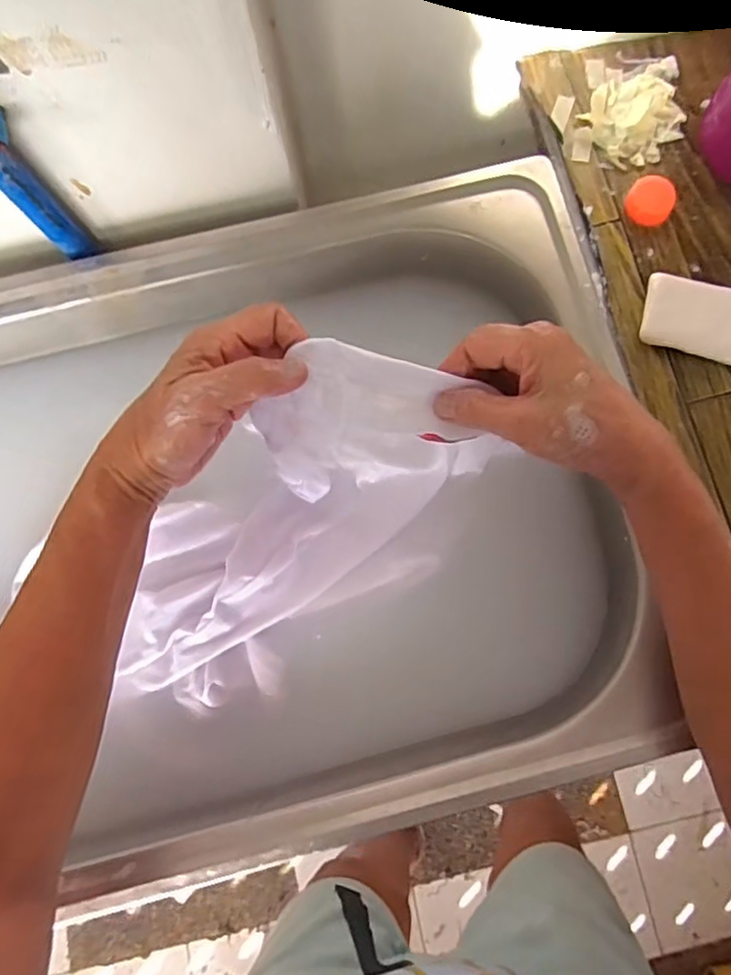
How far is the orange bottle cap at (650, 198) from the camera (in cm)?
42.6
